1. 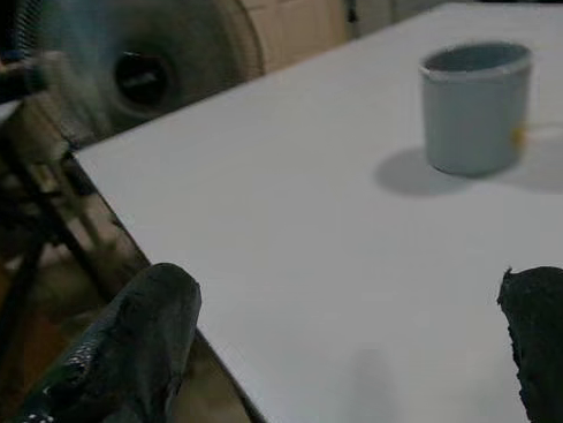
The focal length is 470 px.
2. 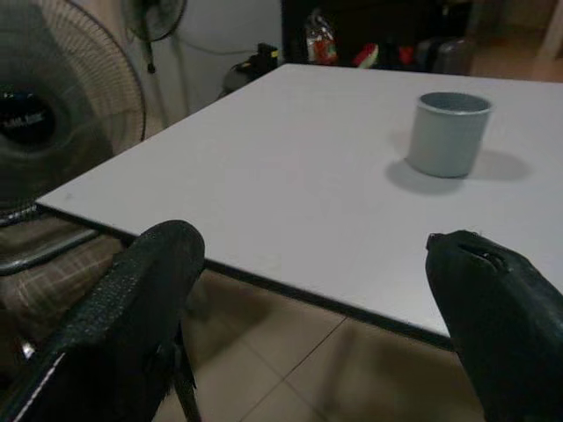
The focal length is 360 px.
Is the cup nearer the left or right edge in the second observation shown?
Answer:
right
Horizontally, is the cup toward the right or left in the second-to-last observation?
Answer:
right
